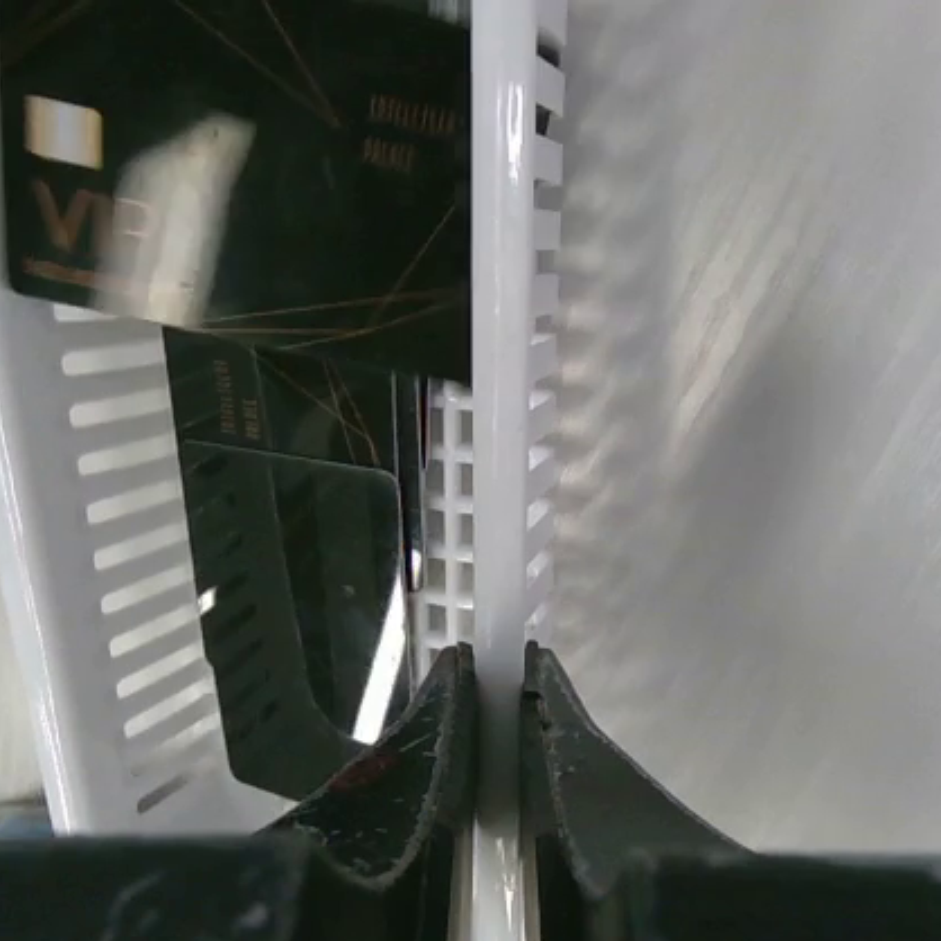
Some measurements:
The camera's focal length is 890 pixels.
Moving forward 89 mm along where it's aimed, does the hand stay short of the white translucent slotted tray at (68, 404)?
no
Sideways distance, fingertips to the white translucent slotted tray? A rough figure will do.
Around 83 mm to the left.
